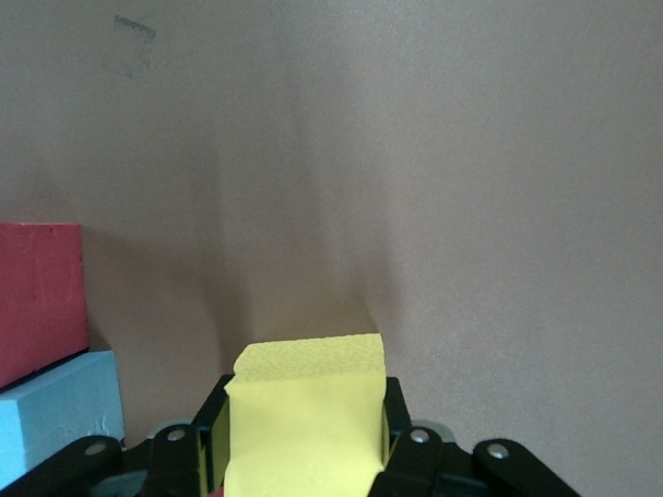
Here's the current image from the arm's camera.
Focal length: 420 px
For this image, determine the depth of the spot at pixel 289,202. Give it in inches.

7.6 in, roughly.

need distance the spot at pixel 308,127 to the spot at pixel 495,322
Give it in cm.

Approximately 12.2 cm.

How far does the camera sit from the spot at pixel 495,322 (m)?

0.191 m.

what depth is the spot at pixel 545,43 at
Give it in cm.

The depth is 18.4 cm.

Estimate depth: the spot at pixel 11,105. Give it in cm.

It's roughly 19.6 cm from the lens.

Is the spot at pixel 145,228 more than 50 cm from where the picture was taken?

No.

